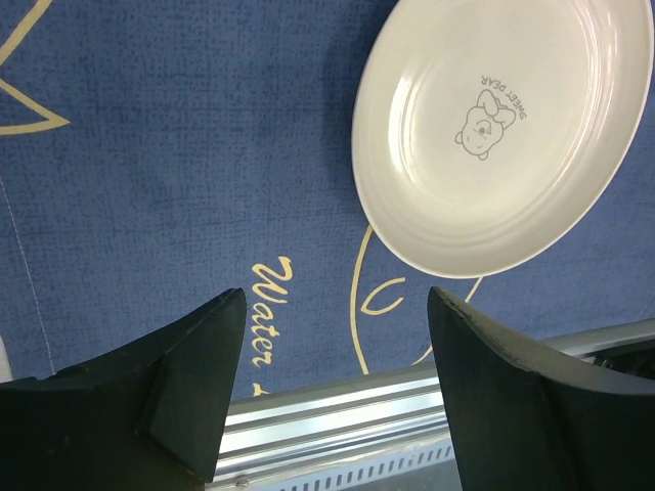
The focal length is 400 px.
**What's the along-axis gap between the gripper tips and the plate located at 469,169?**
12 cm ahead.

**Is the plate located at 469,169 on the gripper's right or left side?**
Easy: right.

